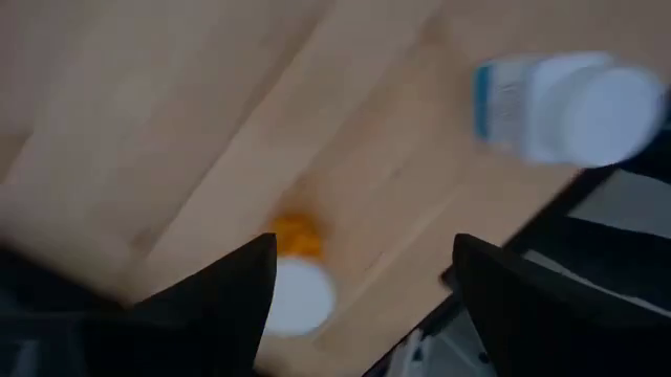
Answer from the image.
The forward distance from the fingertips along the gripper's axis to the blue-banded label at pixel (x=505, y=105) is 8.2 cm.
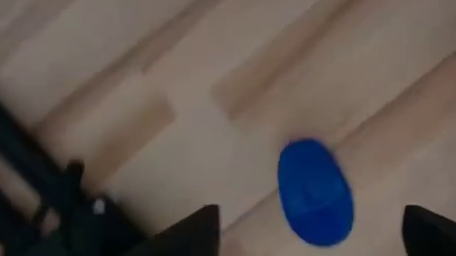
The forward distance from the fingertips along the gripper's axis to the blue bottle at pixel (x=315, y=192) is 9.0 cm.
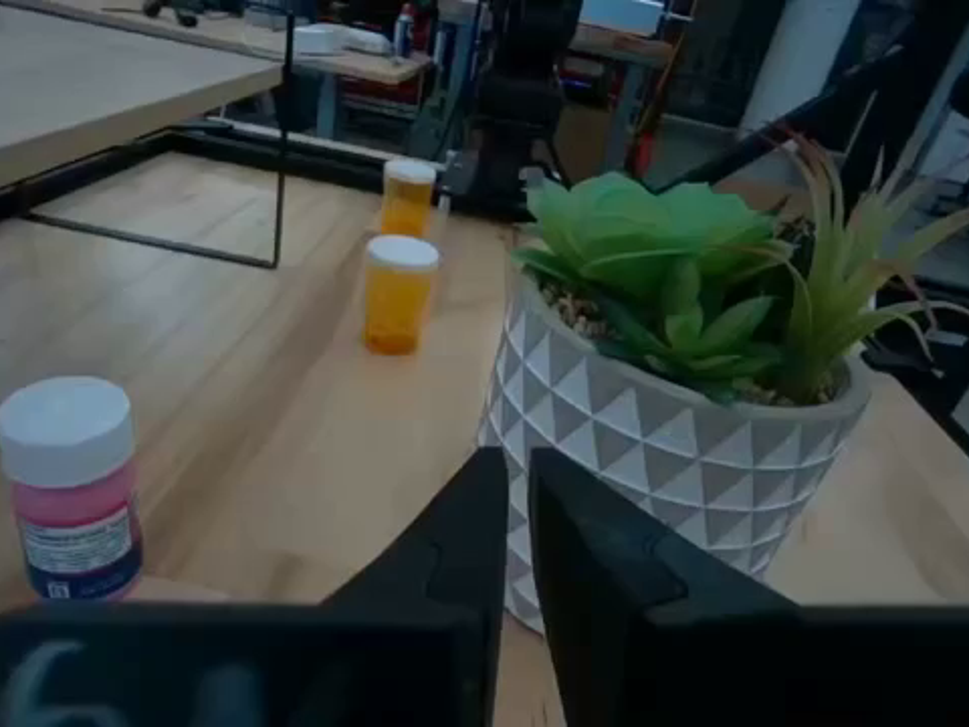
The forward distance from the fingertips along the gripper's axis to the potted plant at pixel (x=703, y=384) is 8.5 cm.
